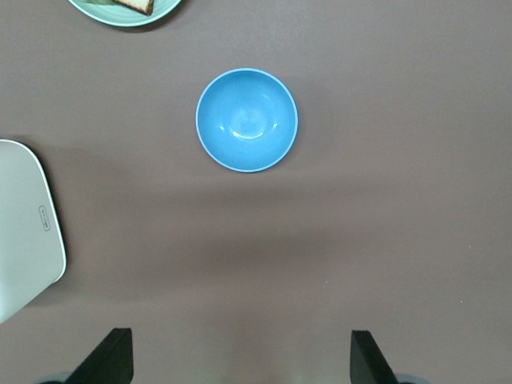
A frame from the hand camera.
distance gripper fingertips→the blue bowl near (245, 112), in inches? 15.9in away.
